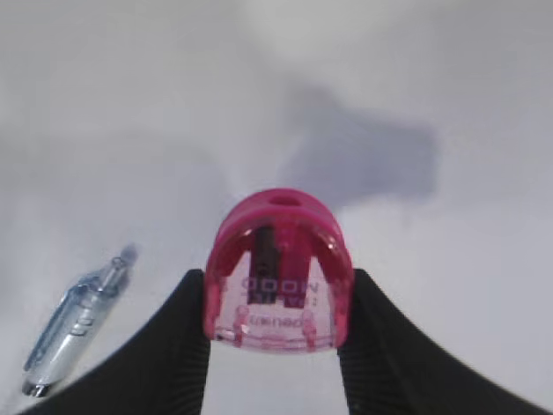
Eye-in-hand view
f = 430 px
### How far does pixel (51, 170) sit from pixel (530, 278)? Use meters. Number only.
0.173

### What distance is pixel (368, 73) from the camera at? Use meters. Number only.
0.138

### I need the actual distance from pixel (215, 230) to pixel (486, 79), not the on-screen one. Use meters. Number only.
0.103

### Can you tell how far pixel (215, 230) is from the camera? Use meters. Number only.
0.155

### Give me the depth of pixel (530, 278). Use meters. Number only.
0.157

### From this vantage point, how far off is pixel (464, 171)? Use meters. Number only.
0.147

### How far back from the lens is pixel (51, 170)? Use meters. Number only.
0.150

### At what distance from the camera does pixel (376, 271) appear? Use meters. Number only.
0.157

